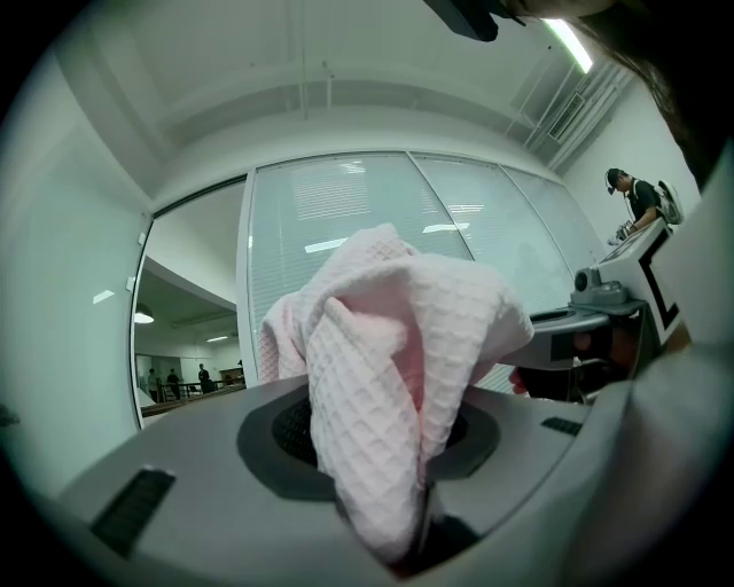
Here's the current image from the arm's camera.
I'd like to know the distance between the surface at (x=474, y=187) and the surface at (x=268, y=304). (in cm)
148.6 centimeters.
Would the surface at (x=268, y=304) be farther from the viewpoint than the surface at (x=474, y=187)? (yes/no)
No.
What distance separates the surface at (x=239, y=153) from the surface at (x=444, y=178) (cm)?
149.5 centimeters.
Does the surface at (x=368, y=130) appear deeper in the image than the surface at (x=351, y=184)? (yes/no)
Yes.
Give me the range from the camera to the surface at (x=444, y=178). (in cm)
101.6 centimeters.
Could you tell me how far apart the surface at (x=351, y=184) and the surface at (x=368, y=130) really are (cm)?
78.0 centimeters.
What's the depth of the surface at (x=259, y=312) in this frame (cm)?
61.7 centimeters.
